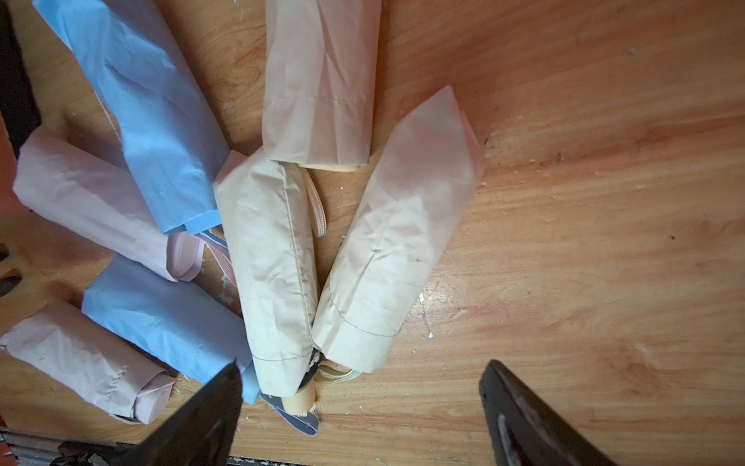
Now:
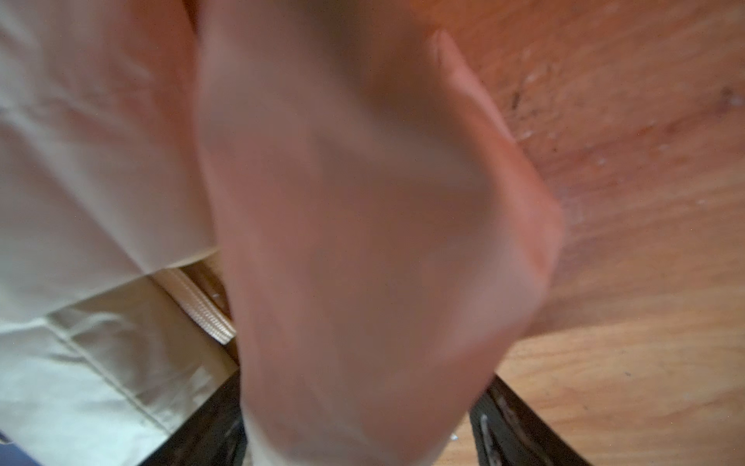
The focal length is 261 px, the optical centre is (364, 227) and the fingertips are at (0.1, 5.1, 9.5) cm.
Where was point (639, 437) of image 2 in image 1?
[536, 341]
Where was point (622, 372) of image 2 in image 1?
[526, 290]
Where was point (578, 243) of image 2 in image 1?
[506, 209]
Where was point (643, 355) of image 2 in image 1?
[535, 280]
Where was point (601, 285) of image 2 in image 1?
[517, 234]
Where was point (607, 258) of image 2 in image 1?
[519, 219]
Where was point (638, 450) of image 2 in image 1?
[535, 353]
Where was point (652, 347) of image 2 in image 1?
[540, 275]
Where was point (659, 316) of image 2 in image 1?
[542, 256]
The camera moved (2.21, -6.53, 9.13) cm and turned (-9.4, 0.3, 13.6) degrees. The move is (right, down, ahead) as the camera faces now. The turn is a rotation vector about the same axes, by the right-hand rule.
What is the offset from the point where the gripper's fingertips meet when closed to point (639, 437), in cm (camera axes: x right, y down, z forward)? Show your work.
Same point in image 1: (536, 341)
Lens distortion: small
Corrected for the turn = (536, 341) rotated by (9.4, -0.3, -13.6) degrees = (543, 253)
Disparity in y = 253 - 437 = -184 px
Pixels from centre = 253 - 227 = 26 px
Depth = (focal length * move down - pixels from centre * move ahead) / disparity = (261 * (-6.53) - 26 * 9.13) / (-184) = (-1704.33 - 237.38) / (-184) = -1941.71 / (-184) = 10.6 cm
Right of the camera: about 11.2 cm
Down from the camera: about 8.0 cm
Offset = (right, down, depth) - fingertips = (11.2, 8.0, 10.6) - (0.1, 5.1, 9.5) = (11.1, 2.9, 1.1) cm
Between the fingers? no
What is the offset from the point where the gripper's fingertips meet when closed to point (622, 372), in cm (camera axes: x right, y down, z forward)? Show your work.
Same point in image 1: (526, 290)
Lens distortion: small
Corrected for the turn = (526, 290) rotated by (9.4, -0.3, -13.6) degrees = (527, 208)
Disparity in y = 208 - 372 = -164 px
Pixels from centre = 208 - 227 = -19 px
Depth = (focal length * move down - pixels from centre * move ahead) / disparity = (261 * (-6.53) - (-19) * 9.13) / (-164) = (-1704.33 - (-173.47)) / (-164) = -1530.86 / (-164) = 9.3 cm
Right of the camera: about 9.2 cm
Down from the camera: about 4.8 cm
Offset = (right, down, depth) - fingertips = (9.2, 4.8, 9.3) - (0.1, 5.1, 9.5) = (9.1, -0.3, -0.2) cm
Between the fingers? no
